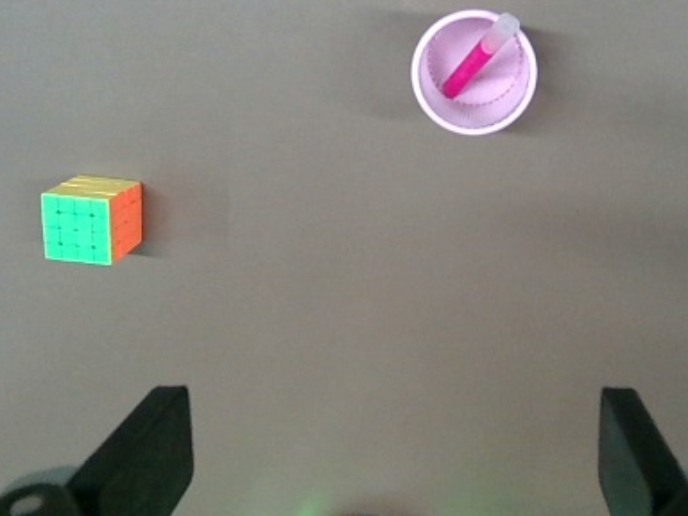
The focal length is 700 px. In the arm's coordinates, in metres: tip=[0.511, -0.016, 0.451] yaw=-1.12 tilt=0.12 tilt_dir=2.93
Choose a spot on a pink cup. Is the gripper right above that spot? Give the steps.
Pink cup: pixel (490, 115)
Where the gripper would land: (466, 143)
Gap right in the picture ~ 0.021 m
Gap up in the picture ~ 0.031 m
Picture right, in the arm's axes = (cos(yaw), sin(yaw)) = (cos(-1.12), sin(-1.12)) = (0.436, -0.900)
Picture up, in the arm's axes = (-sin(yaw), cos(yaw)) = (0.900, 0.436)
Move = gap right * picture right + gap up * picture up = 0.021 * (0.436, -0.900) + 0.031 * (0.900, 0.436) = (0.037, -0.005) m
Target = tip + move = (0.511, -0.016) + (0.037, -0.005) = (0.548, -0.021) m
Length of the move = sqrt(0.037**2 + (-0.005)**2) = 0.037 m
Lined up (within 0.02 m)? 0.037 >= 0.02, so no
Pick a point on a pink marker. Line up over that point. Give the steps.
Pink marker: pixel (504, 29)
Where the gripper would land: (466, 143)
Gap right in the picture ~ 0.031 m
Gap up in the picture ~ 0.097 m
Picture right, in the arm's axes = (cos(yaw), sin(yaw)) = (cos(-1.12), sin(-1.12)) = (0.436, -0.900)
Picture up, in the arm's axes = (-sin(yaw), cos(yaw)) = (0.900, 0.436)
Move = gap right * picture right + gap up * picture up = 0.031 * (0.436, -0.900) + 0.097 * (0.900, 0.436) = (0.101, 0.014) m
Target = tip + move = (0.511, -0.016) + (0.101, 0.014) = (0.612, -0.002) m
Length of the move = sqrt(0.101**2 + 0.014**2) = 0.102 m
Lined up before the move (within 0.02 m)? 0.102 >= 0.02, so no
